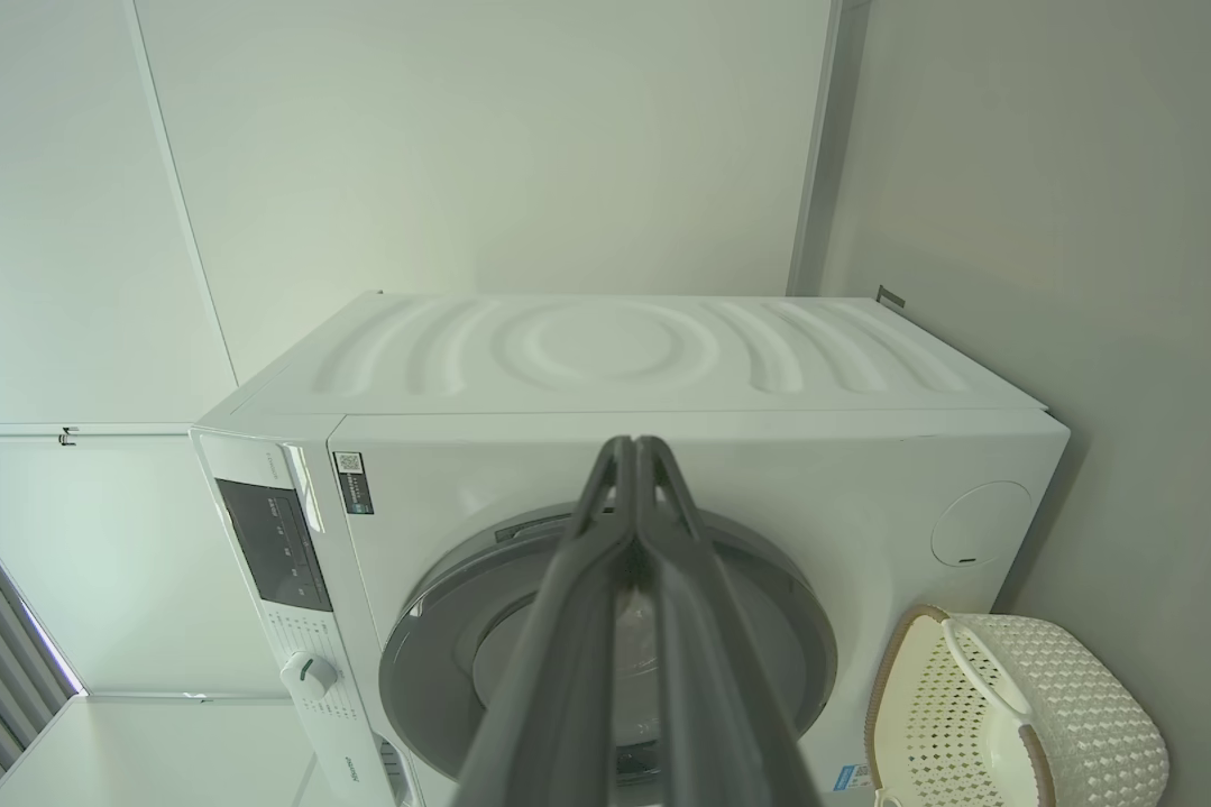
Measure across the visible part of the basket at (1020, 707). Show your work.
Physical size ~ 25.9 cm
Opposite edges: (870, 707), (1139, 707)
Size in pixels = 1139 - 870 = 269 px
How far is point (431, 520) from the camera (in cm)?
44.7
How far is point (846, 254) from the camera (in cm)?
88.6
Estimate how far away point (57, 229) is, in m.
0.85
